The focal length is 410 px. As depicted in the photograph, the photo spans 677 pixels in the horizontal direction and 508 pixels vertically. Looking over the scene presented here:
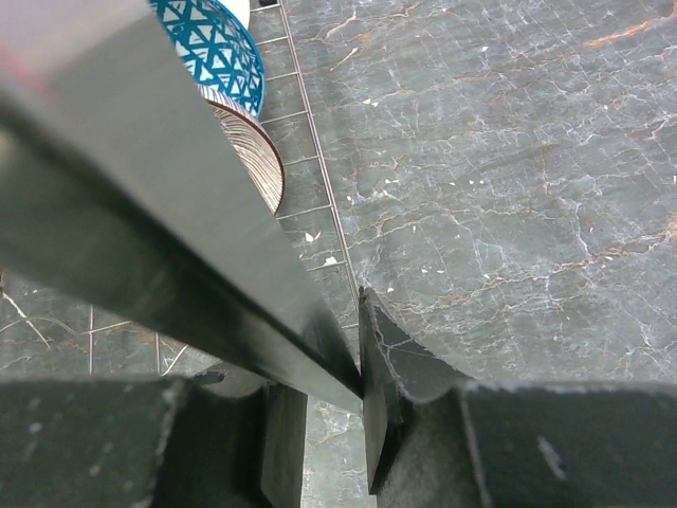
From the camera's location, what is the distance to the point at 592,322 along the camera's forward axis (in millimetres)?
253

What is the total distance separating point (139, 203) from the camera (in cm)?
3.8

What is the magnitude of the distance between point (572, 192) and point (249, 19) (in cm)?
32.6

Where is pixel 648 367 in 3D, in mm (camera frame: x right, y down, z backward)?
(183, 66, -240)

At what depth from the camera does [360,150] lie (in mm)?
321

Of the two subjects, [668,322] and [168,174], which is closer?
[168,174]

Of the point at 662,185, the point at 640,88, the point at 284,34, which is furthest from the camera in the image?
the point at 284,34

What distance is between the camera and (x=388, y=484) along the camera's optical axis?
7.4cm

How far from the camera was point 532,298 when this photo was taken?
26.3 cm

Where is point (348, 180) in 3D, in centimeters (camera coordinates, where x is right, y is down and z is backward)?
(0.8, -5.7, -31.3)

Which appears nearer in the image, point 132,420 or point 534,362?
point 132,420

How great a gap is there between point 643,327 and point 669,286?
3.3 cm

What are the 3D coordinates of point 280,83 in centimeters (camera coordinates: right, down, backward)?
(-5.0, -15.0, -35.8)

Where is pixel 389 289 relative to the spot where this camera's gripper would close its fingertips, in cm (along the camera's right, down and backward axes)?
(3.6, 0.6, -12.8)

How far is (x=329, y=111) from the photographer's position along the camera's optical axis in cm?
33.9

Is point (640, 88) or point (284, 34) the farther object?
point (284, 34)

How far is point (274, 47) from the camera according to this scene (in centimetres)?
37.5

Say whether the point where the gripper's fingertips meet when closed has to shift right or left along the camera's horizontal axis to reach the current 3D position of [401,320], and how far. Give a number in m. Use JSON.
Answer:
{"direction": "right", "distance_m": 0.043}

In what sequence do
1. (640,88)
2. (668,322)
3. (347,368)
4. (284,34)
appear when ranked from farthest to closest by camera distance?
1. (284,34)
2. (640,88)
3. (668,322)
4. (347,368)

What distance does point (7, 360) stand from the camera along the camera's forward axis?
0.291 m

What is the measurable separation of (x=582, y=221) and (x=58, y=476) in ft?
1.026

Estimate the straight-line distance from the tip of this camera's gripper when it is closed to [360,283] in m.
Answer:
0.133

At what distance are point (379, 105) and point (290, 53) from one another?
0.103m

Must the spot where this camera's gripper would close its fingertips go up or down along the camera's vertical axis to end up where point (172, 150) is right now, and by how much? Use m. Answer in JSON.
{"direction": "up", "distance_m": 0.027}

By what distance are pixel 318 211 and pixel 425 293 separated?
98mm

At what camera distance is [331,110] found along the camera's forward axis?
1.114 ft

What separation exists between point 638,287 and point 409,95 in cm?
21.4
